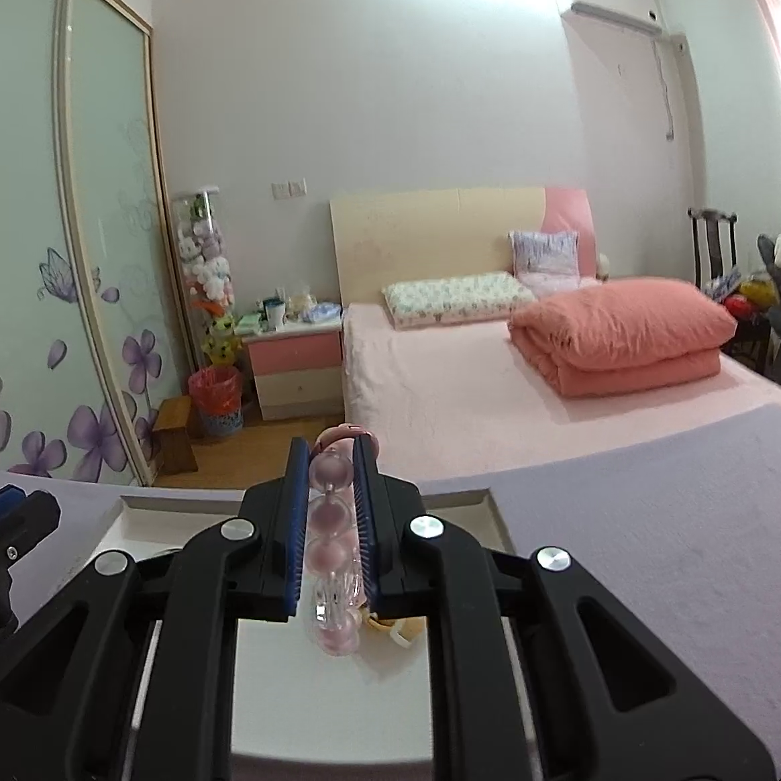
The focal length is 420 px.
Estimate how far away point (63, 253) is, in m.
1.209
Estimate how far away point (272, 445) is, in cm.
180.7
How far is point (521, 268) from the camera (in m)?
1.956
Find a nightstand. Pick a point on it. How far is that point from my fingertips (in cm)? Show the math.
Where the fingertips would meet: pixel (335, 459), depth: about 12.9 cm
Nightstand: pixel (296, 361), depth: about 193.4 cm
Ahead = object depth - fingertip depth = 193.4 - 12.9 = 180.5 cm
Right of the fingertips: about -16.4 cm
Down from the fingertips: about 4.0 cm
Straight-line distance = sqrt(ahead^2 + right^2 + down^2) = sqrt(180.5^2 + (-16.4)^2 + 4.0^2) = 181.3 cm
